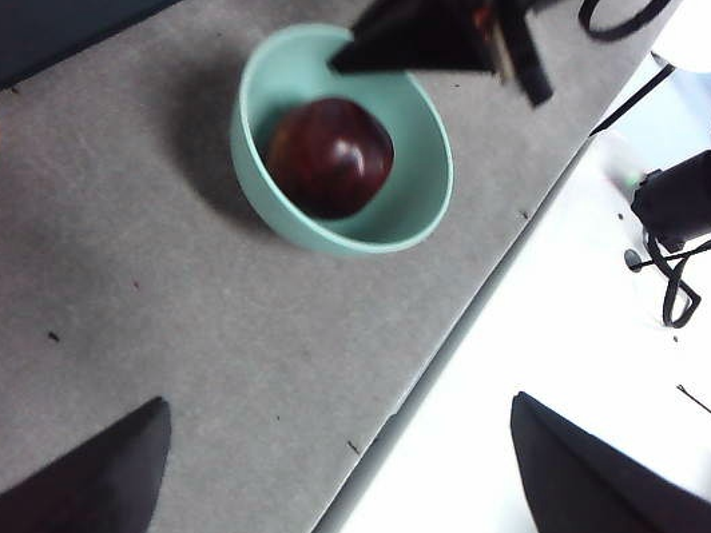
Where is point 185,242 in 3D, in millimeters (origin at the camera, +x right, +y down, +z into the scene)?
(-88, -12, 311)

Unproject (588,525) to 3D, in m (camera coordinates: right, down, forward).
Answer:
(0.034, 0.038, 0.091)

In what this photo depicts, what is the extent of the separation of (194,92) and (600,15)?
0.428 meters

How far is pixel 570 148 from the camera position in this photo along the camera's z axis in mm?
497

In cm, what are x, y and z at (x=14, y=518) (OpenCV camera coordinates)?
(-4.4, 3.3, 7.8)

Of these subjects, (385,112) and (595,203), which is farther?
(595,203)

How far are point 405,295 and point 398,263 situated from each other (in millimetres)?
21

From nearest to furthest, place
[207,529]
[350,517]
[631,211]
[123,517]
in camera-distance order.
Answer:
[123,517], [207,529], [350,517], [631,211]

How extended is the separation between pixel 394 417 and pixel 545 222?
20.1 cm

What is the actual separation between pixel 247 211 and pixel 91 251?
0.085 m

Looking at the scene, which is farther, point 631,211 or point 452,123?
point 631,211

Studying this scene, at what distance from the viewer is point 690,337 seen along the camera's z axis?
501 millimetres

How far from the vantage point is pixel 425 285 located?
0.383 m

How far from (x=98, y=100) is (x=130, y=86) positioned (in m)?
0.020

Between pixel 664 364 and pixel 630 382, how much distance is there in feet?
0.154

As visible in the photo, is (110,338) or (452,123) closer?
(110,338)

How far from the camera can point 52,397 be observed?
0.261m

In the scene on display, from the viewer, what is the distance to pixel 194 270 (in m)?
0.310

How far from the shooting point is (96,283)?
0.284 metres

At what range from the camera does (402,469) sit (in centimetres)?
33.6

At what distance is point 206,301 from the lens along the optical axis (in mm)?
308

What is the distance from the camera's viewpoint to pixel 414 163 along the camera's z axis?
0.346 m

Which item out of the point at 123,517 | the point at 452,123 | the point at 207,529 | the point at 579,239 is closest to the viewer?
the point at 123,517
